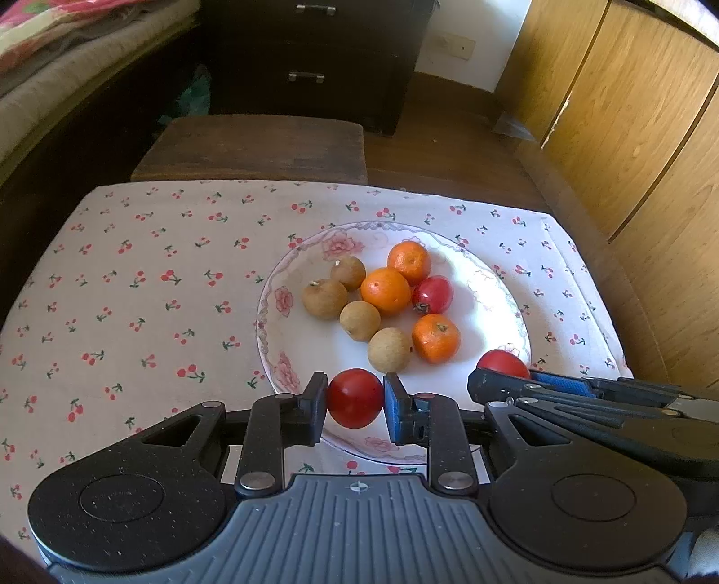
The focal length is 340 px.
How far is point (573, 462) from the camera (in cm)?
5.9
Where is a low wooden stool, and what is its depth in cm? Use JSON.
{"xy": [198, 147], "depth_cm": 34.7}
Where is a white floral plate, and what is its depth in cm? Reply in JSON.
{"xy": [298, 345], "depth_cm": 21.4}
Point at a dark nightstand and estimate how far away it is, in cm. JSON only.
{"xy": [340, 59], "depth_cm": 69.5}
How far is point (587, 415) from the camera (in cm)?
8.5
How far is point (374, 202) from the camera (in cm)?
32.2
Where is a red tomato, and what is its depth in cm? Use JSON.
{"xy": [355, 394], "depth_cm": 13.7}
